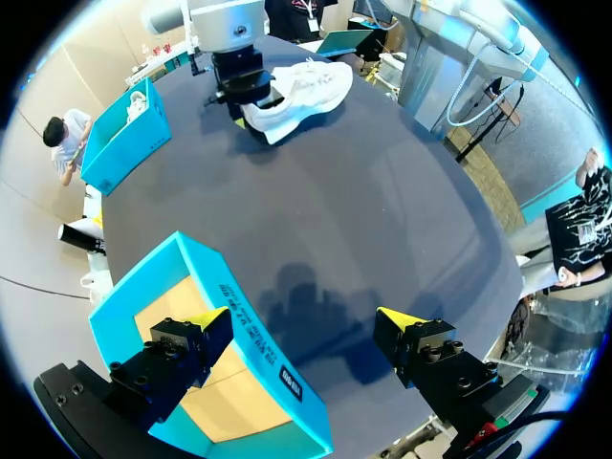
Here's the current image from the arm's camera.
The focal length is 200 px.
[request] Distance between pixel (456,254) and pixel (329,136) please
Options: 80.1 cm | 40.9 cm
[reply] 40.9 cm
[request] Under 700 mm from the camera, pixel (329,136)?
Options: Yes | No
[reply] Yes
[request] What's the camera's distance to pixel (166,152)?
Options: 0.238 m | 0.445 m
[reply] 0.445 m
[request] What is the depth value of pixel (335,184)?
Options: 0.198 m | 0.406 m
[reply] 0.406 m
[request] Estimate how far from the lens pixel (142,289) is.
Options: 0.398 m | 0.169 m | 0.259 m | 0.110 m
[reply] 0.259 m
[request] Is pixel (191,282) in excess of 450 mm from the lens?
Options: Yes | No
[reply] No
